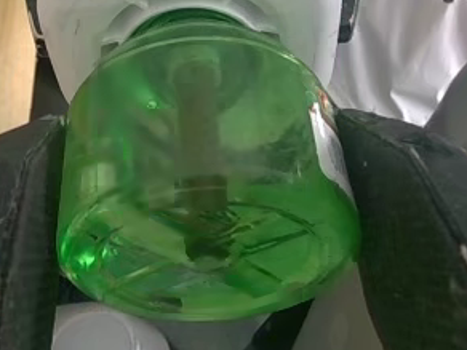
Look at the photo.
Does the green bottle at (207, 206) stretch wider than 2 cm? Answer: Yes.
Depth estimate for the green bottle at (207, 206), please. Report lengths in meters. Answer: 0.080 m.
